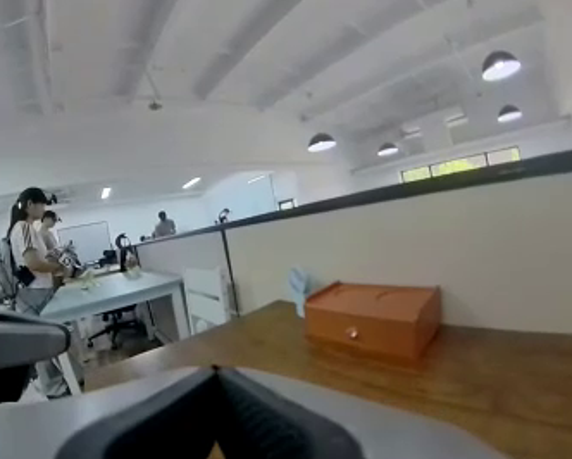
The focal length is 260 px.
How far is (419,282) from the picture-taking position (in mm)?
521

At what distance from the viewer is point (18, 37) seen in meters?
1.473

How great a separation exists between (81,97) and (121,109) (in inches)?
26.58

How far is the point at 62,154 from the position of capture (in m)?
2.932

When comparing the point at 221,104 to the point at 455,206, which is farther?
the point at 221,104

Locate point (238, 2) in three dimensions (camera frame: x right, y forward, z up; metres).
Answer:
(-0.432, 2.627, 2.828)

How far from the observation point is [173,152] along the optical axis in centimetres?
404.2

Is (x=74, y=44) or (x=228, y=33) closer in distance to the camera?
(x=74, y=44)

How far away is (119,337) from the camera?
2284mm

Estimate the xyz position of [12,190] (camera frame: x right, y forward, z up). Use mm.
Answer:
(-3900, 2457, 623)

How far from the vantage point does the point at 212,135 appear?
4.495m

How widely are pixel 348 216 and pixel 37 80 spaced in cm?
389.3

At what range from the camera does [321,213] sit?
2.215 ft

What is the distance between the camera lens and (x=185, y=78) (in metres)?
3.650

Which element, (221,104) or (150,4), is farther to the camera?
(221,104)

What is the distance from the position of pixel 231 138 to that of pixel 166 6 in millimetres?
2704

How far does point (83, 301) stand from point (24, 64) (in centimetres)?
325.7

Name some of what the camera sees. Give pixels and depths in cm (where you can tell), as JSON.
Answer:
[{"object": "fan", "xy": [298, 292]}, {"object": "box", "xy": [371, 318], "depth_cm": 44.2}]
